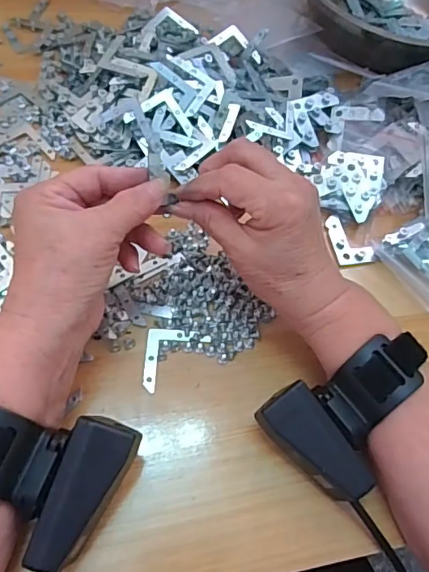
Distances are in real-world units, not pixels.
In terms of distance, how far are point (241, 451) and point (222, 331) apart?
77 mm

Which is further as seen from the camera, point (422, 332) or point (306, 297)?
point (422, 332)

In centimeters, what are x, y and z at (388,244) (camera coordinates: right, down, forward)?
(13.5, -3.2, 38.4)

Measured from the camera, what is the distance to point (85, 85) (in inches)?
16.91

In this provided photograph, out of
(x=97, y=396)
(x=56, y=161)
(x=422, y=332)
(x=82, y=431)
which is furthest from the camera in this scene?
(x=56, y=161)

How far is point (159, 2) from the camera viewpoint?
50.1cm

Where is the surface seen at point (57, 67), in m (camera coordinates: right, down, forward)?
(-0.139, -0.195, 0.448)

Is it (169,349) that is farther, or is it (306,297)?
(169,349)

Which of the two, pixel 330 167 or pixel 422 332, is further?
pixel 330 167

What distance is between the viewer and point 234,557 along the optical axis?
288 mm

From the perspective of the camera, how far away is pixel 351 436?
0.941ft

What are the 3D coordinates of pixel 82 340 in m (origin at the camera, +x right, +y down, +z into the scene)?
(-0.071, 0.029, 0.283)

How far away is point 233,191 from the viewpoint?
28.0 centimetres

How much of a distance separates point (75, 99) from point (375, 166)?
0.845 ft

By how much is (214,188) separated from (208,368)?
12.0 centimetres

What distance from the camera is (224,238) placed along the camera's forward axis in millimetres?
298

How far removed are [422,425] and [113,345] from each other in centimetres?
19.2

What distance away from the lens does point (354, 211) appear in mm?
397

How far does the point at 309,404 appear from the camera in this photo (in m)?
0.29

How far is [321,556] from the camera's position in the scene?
294 mm

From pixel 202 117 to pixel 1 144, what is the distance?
0.16 metres

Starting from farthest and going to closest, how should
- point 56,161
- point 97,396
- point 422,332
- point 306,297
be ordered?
point 56,161 > point 422,332 > point 97,396 > point 306,297
